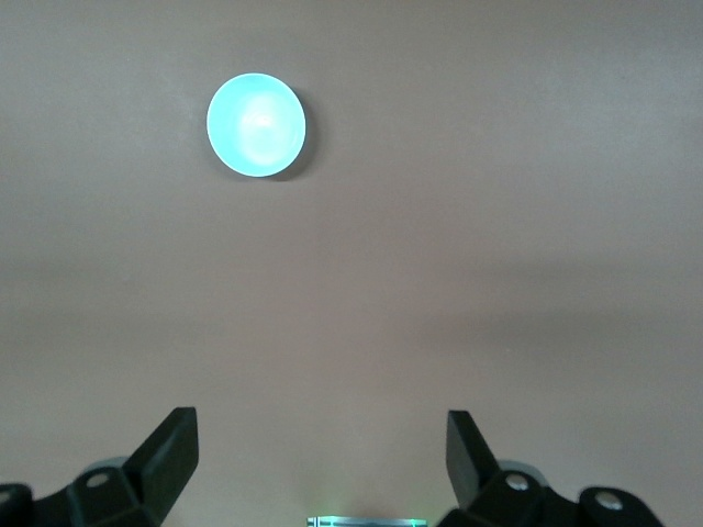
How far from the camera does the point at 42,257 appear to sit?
1.970 ft

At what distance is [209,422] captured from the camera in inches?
25.78

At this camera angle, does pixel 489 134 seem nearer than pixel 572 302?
Yes

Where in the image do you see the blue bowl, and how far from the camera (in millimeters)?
[257, 124], 543 millimeters

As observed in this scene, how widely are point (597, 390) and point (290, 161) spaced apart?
1.802 feet

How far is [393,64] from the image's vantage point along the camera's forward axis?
532 millimetres

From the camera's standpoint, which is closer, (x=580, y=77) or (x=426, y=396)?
(x=580, y=77)

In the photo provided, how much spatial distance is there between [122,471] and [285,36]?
53.8 cm

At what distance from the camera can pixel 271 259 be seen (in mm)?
594

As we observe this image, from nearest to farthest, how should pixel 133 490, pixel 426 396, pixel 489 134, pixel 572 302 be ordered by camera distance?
pixel 133 490 → pixel 489 134 → pixel 572 302 → pixel 426 396

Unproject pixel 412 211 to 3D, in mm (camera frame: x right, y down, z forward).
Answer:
(78, -73, 574)

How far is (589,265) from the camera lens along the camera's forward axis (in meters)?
0.584

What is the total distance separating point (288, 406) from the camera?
2.117ft

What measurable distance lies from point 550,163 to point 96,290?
0.656 metres

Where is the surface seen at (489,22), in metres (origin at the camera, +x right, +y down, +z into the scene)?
(0.166, -0.299, 0.518)

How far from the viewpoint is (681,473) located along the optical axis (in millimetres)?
655

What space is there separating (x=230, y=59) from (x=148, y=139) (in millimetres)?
151

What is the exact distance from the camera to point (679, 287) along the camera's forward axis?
1.930 ft
